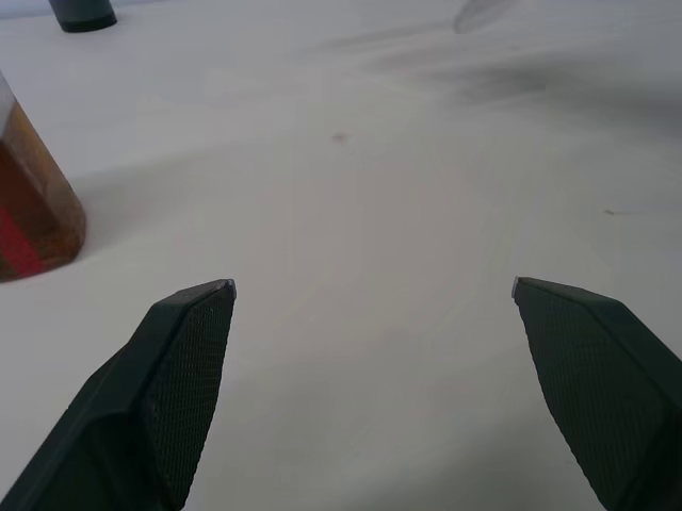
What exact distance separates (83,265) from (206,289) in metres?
0.15

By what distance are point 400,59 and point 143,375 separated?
0.38 meters

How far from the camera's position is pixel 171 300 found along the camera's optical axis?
8.0 centimetres

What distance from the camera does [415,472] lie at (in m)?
0.11

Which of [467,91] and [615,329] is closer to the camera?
[615,329]

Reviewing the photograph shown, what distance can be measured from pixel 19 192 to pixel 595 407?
214mm

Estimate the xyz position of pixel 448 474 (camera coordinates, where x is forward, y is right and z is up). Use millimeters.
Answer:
(103, 26, -54)

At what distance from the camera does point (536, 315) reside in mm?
93

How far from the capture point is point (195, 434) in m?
0.07

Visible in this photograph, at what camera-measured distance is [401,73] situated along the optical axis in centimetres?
34.9

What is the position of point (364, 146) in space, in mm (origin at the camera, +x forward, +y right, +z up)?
(265, 15, 70)

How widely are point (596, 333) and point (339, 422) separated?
7.0 centimetres

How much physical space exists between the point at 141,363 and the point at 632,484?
77 mm

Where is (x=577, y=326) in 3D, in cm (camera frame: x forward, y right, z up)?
(7.8, 4.4, -1.3)

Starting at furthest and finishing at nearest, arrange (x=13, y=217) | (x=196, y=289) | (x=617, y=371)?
(x=13, y=217), (x=196, y=289), (x=617, y=371)

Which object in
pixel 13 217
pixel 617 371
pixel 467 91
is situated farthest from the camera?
pixel 467 91

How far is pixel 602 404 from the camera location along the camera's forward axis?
0.07 m

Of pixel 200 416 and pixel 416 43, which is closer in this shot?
pixel 200 416

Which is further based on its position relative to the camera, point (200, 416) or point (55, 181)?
point (55, 181)

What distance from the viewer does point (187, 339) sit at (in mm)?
73

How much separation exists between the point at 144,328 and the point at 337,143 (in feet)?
0.72

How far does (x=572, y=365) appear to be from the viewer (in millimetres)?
78

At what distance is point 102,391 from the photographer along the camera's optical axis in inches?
2.37
